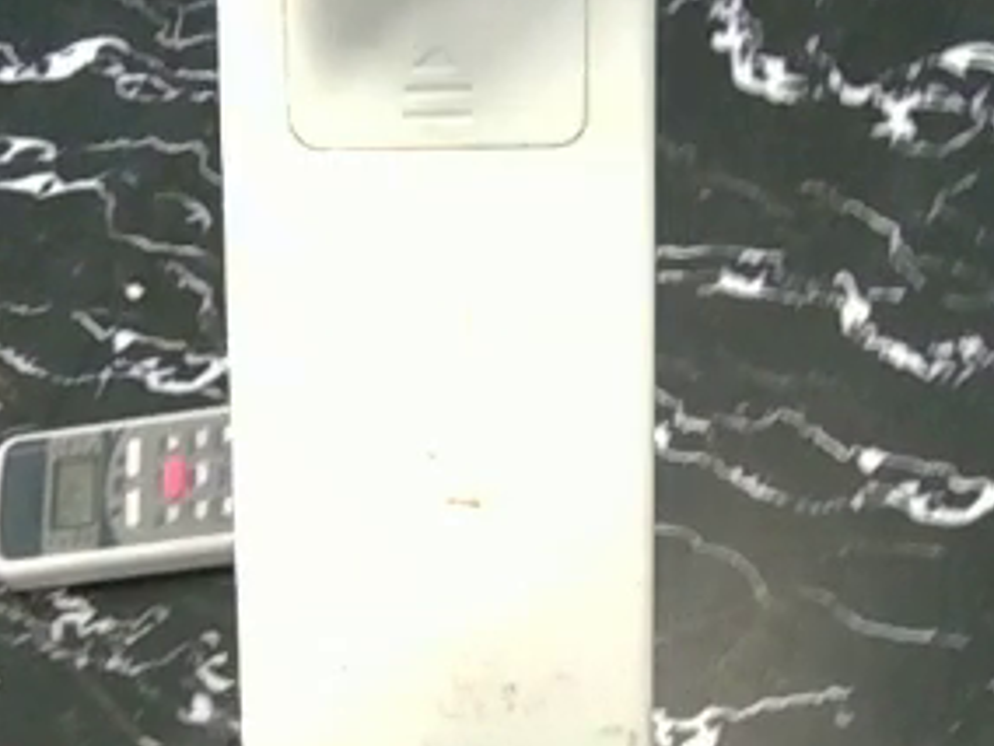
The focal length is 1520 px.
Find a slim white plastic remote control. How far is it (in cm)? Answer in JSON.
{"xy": [442, 40], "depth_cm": 11.8}
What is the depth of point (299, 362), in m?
0.12
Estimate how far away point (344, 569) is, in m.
0.12
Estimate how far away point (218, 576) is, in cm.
50.0
